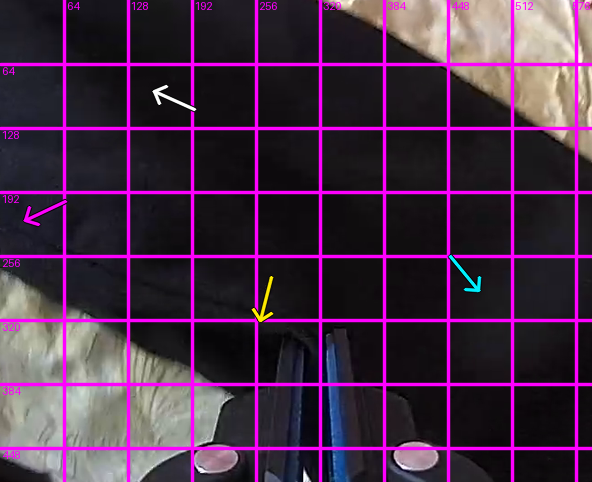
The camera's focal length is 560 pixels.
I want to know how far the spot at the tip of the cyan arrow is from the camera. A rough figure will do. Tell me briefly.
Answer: Approximately 167mm.
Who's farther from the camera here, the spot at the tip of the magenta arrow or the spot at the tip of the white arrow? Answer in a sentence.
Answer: The spot at the tip of the white arrow is the more distant one.
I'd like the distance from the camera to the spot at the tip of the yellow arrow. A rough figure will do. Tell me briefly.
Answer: About 133mm from the camera.
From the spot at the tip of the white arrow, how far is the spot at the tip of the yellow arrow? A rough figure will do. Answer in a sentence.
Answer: It's about 84mm.
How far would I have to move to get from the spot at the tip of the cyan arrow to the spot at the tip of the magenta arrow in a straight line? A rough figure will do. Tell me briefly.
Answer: Around 133mm.
